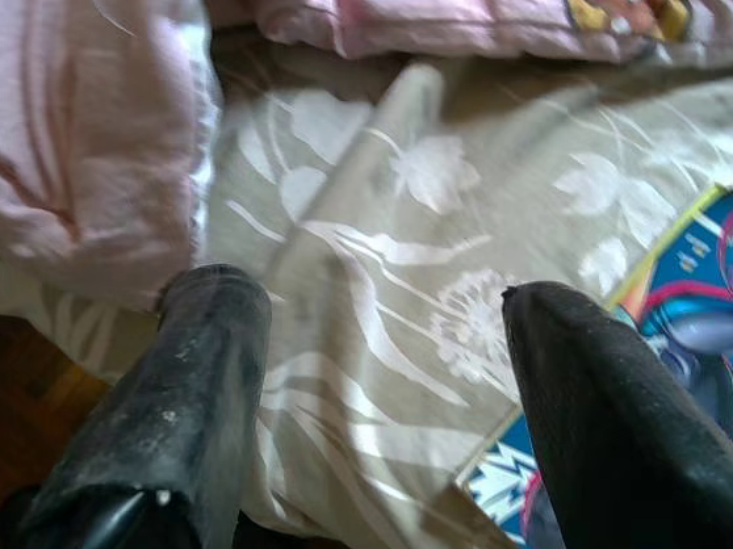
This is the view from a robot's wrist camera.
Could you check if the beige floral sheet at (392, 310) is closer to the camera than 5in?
Nope.
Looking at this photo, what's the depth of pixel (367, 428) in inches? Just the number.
10.7
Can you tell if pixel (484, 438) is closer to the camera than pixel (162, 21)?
Nope.
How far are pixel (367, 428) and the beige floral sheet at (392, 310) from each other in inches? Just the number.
2.5
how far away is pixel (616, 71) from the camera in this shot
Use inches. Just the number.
11.0
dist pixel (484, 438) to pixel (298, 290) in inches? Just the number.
4.7
